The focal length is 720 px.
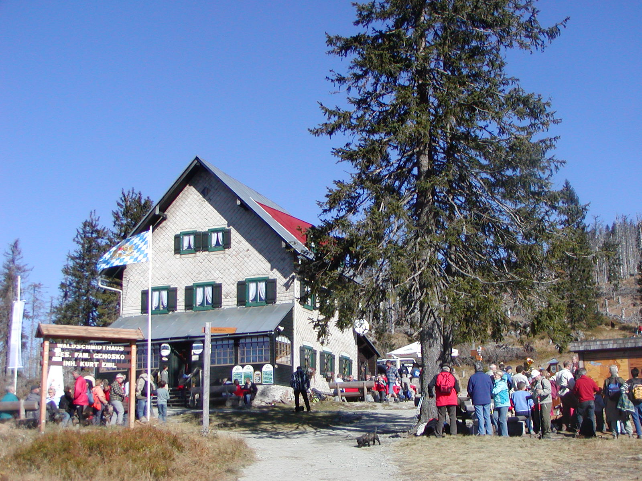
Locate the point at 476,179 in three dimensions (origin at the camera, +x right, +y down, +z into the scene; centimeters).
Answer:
(377, -147, 1747)

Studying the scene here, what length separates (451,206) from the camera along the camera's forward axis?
1791cm

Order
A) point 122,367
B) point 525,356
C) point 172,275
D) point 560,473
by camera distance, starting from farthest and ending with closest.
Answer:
point 525,356 → point 172,275 → point 122,367 → point 560,473

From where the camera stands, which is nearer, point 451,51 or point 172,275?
point 451,51

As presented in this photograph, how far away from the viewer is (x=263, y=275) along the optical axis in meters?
32.0

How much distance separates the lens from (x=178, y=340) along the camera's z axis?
30.7 meters

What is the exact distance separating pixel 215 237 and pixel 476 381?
2010 centimetres

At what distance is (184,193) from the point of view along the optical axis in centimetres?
3425

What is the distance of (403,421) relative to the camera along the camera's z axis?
67.8 feet

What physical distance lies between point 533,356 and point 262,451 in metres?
40.9

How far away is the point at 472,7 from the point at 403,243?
19.5ft

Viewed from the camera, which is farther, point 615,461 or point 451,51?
point 451,51

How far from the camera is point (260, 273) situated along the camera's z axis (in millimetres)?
32062

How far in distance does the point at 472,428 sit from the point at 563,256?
4569 millimetres

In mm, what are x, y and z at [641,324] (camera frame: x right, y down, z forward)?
(28144, 7384, 63281)

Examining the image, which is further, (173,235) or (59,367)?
(173,235)

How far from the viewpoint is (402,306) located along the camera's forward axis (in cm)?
1708

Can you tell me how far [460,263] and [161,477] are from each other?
30.6 ft

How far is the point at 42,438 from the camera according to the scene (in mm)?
11805

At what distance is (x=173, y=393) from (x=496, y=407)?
1843 centimetres

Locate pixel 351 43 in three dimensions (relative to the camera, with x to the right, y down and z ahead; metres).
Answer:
(0.78, -5.01, 18.27)

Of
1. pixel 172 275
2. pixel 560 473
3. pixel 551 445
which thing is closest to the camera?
pixel 560 473

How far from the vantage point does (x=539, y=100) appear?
17.4 m
